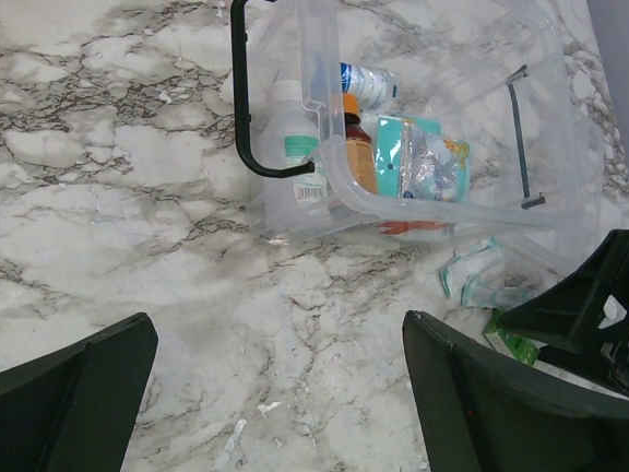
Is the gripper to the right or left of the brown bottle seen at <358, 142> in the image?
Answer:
Left.
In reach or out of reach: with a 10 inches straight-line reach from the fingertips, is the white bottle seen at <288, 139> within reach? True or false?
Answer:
True.
